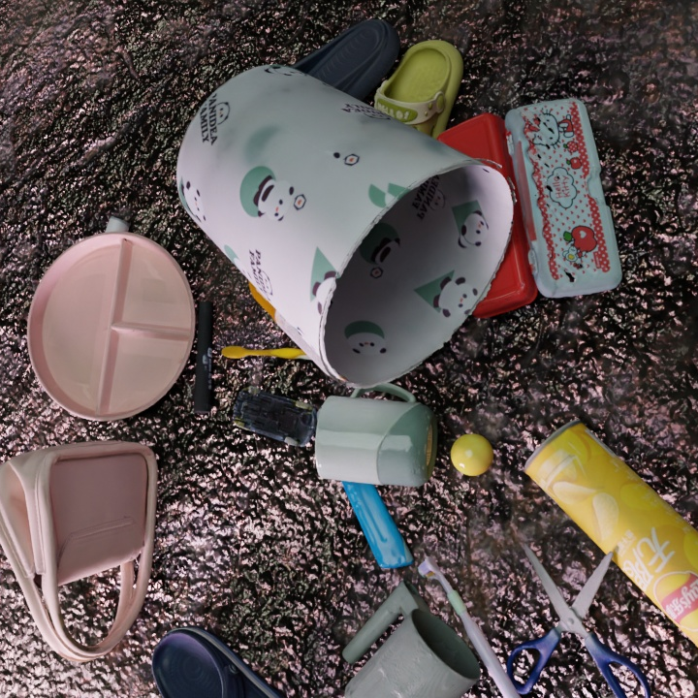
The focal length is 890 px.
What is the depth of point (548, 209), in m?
0.837
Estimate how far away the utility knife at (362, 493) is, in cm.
91.5
